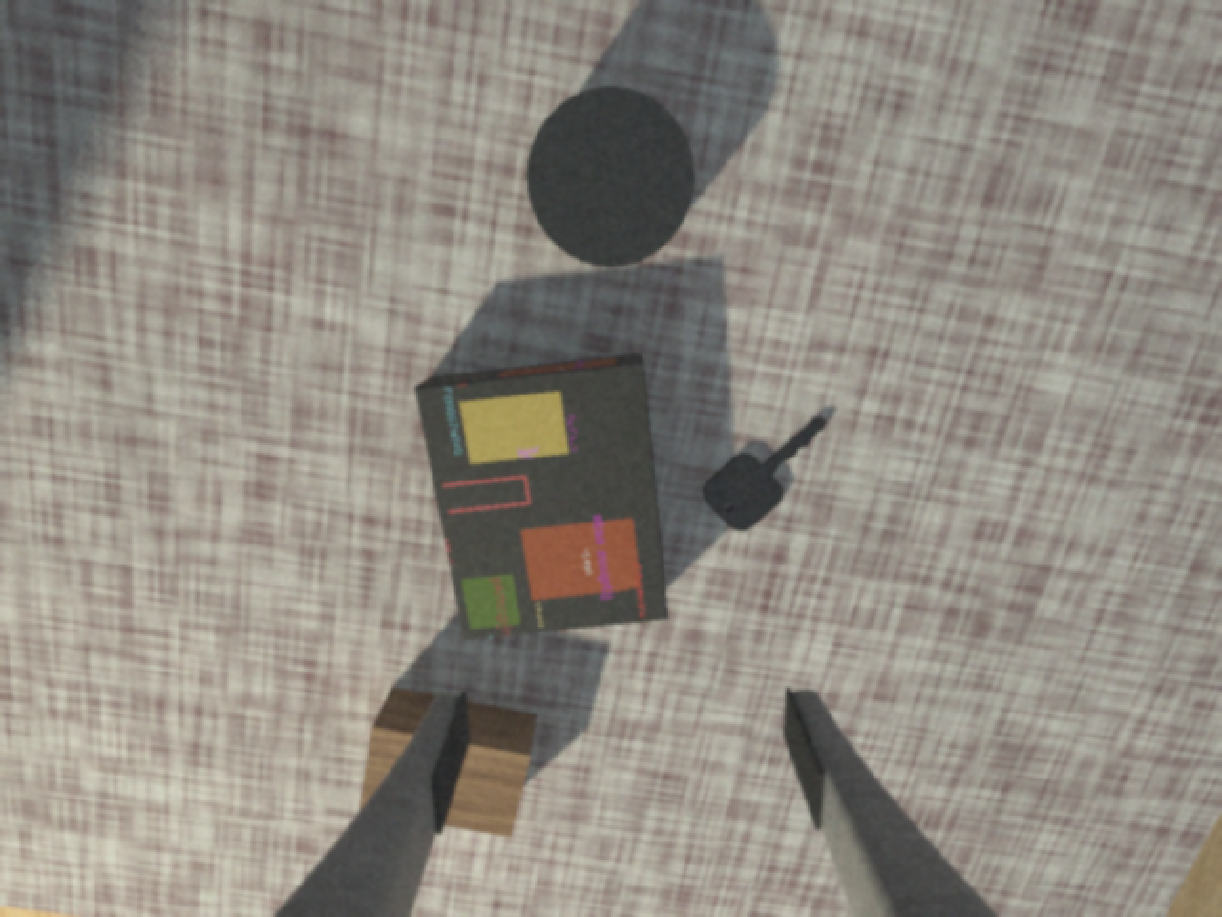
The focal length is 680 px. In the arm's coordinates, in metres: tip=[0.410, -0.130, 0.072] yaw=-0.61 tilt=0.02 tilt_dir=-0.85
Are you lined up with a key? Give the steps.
Key: at (753, 482)
Where the gripper would land: (616, 519)
Offset right in the picture: about 0.055 m
Offset up in the picture: about 0.007 m
Picture right, in the arm's axes = (cos(yaw), sin(yaw)) = (cos(-0.61), sin(-0.61)) = (0.820, -0.573)
Picture up, in the arm's axes = (-sin(yaw), cos(yaw)) = (0.573, 0.820)
Move = offset right * picture right + offset up * picture up = 0.055 * (0.820, -0.573) + 0.007 * (0.573, 0.820) = (0.049, -0.026) m
New position = tip + move = (0.410, -0.130) + (0.049, -0.026) = (0.459, -0.156) m
Length of the move = sqrt(0.049^2 + (-0.026)^2) = 0.055 m
Lined up (within 0.02 m)? 0.055 >= 0.02, so no
